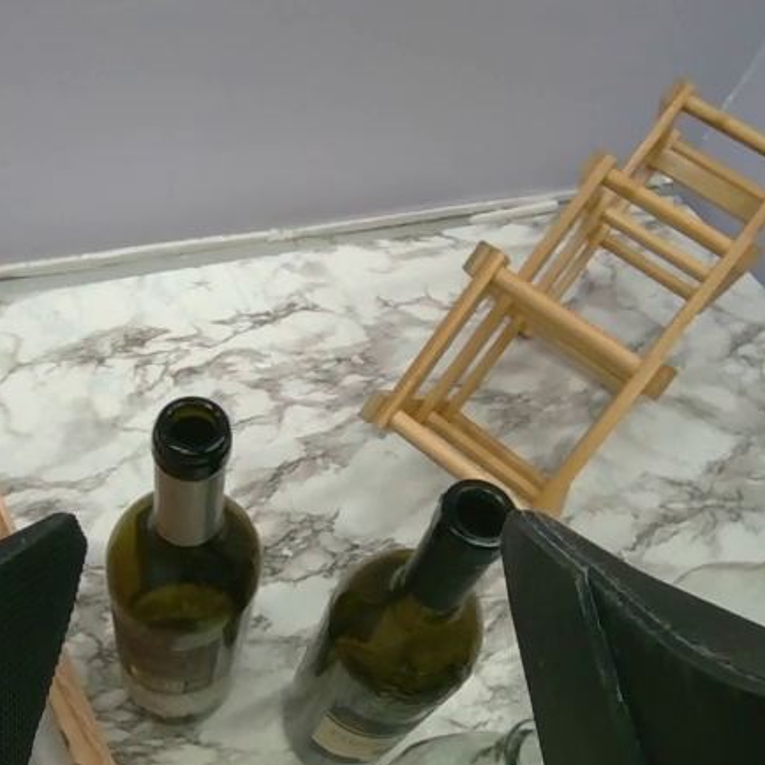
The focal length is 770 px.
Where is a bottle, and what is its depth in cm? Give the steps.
Location: (182, 545)
Edges: (109, 539), (256, 579)
Span in pixels = √((256 - 109)² + (579 - 539)²) = 152 px
Actual span ≈ 6.9 cm
Distance = focal length × actual span / span in pixels = 770 × 6.9 / 152 = 35.0 cm
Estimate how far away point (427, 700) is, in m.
0.34
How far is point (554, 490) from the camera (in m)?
0.43
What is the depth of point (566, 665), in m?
0.12
